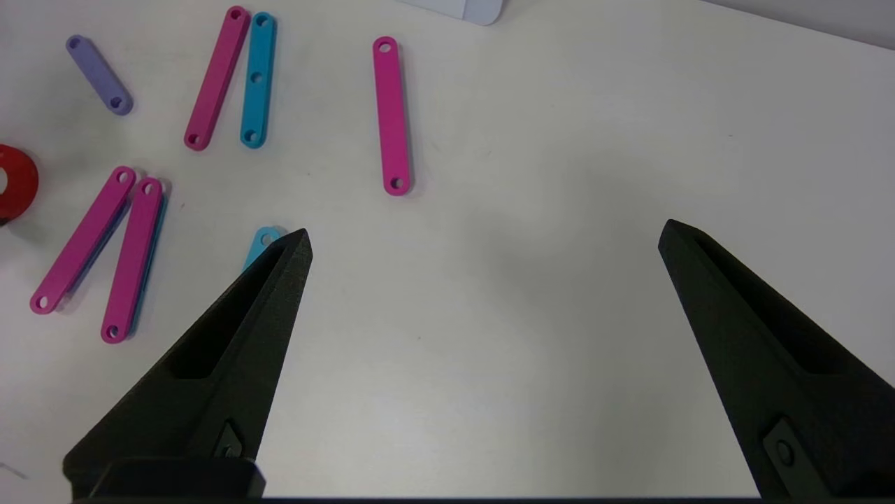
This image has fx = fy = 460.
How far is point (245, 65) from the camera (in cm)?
38.2
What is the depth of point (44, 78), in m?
0.394
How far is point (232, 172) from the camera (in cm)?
36.6
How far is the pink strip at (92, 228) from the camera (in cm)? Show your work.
Real size ≈ 13.0 cm
Edge pixels: (38, 313), (131, 169)
Apparent size = √((131 - 38)² + (313 - 169)²) = 171 px
Distance = focal length × real size / apparent size = 460 × 13.0 / 171 = 35.0 cm
